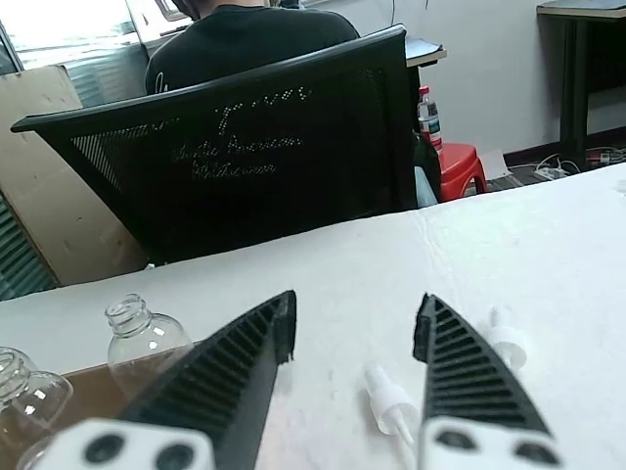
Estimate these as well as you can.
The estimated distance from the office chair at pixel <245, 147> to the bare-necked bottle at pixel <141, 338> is 37.8 cm.
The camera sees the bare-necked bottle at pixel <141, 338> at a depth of 22.1 cm.
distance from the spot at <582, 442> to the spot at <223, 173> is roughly 48.8 cm
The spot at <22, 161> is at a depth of 119.7 cm.
